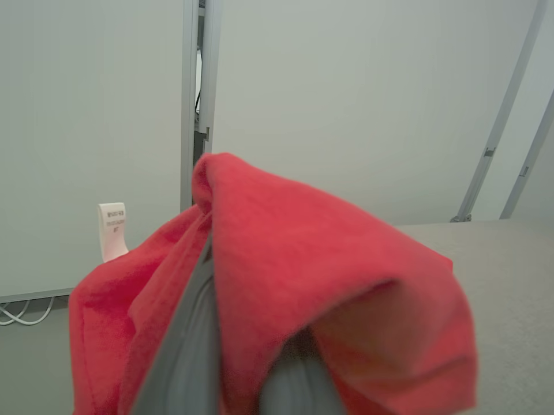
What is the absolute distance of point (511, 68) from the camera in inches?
40.60

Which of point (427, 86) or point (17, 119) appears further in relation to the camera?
point (427, 86)

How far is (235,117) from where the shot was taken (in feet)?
2.250

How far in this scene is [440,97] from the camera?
0.943m

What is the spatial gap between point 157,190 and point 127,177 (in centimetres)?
7.6

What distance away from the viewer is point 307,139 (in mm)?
798

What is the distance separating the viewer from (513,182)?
1126 mm

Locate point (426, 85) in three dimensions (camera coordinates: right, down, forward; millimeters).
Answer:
(449, -372, 896)

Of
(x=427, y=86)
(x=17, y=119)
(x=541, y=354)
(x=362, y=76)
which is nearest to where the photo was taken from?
(x=541, y=354)

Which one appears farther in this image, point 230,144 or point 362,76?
point 362,76

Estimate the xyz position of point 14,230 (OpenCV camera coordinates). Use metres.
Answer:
(-0.590, 0.053, 0.558)

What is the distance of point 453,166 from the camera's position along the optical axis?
43.94 inches

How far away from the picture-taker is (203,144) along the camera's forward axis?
680 mm

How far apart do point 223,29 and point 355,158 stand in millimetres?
525

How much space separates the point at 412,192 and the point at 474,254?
584mm

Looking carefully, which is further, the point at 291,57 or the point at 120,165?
the point at 291,57

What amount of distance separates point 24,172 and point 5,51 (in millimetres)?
234

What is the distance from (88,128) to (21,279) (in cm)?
41.1

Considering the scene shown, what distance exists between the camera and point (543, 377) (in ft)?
0.956

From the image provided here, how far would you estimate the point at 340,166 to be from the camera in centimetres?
88.7

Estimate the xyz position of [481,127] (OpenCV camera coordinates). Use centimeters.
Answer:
(73.9, -29.3, 109.1)

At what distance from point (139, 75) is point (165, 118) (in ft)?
0.331

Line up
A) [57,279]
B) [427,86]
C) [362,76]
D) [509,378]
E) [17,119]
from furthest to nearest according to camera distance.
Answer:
[427,86] > [362,76] > [57,279] > [17,119] > [509,378]
